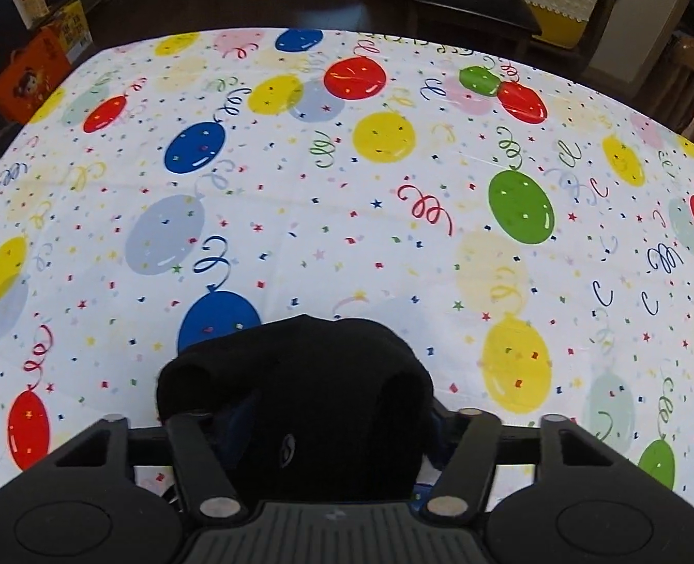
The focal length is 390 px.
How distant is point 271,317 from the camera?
174mm

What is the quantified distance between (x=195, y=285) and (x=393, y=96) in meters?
0.17

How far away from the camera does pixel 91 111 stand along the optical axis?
0.782 ft

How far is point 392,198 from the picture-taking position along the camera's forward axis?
0.665 ft

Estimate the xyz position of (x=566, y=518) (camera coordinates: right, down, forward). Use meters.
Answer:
(0.036, 0.037, 0.046)

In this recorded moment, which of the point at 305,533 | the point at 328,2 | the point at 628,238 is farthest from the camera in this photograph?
the point at 328,2

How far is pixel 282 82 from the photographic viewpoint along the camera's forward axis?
243 millimetres

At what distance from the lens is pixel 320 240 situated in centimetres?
19.1

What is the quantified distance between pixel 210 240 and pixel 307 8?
194.2 cm

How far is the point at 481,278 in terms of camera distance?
0.18 metres

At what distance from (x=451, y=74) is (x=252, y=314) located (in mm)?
223

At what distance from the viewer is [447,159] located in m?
0.21

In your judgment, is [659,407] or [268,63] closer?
[659,407]

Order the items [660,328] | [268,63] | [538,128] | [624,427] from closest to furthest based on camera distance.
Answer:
[624,427] < [660,328] < [538,128] < [268,63]

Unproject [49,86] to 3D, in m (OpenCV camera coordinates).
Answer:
(-1.482, -1.019, 1.327)

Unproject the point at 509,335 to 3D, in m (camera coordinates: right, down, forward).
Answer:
(0.078, 0.025, 0.173)

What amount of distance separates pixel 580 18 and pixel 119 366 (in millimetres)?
1788

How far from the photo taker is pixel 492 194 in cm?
20.6

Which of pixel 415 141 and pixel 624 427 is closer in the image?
pixel 624 427

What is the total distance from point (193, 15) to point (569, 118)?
212.2cm

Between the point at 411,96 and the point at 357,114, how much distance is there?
43 millimetres

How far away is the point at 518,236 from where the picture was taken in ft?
0.64

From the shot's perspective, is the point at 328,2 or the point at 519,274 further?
the point at 328,2
